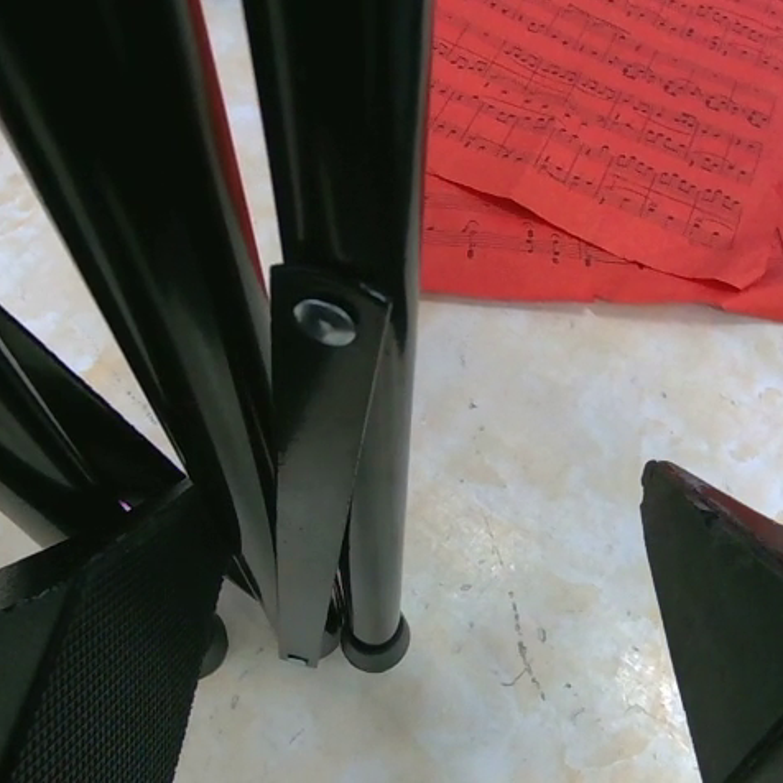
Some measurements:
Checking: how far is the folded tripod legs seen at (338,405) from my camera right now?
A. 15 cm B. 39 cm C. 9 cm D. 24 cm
C
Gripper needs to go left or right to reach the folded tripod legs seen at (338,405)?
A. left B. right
A
